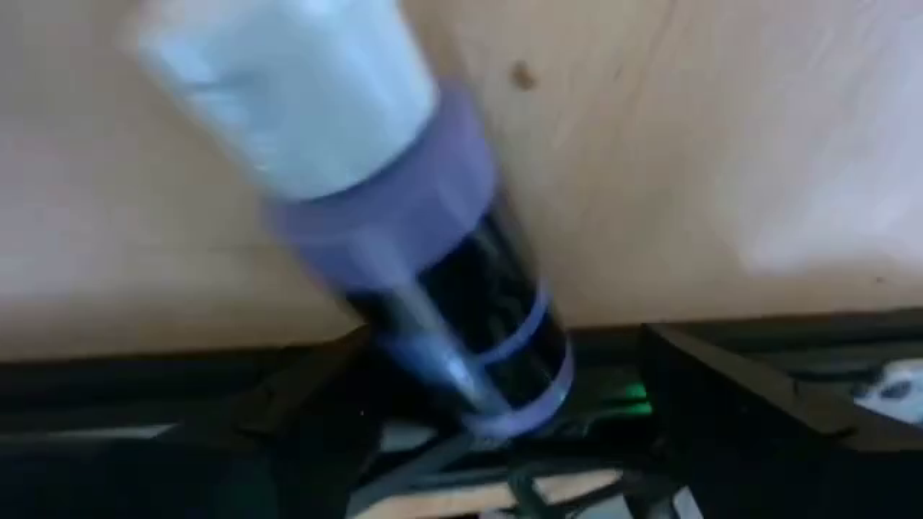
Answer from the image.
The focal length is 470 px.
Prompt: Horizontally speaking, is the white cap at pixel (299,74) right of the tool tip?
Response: No.

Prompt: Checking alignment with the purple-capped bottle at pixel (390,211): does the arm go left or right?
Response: From what I can see, left.

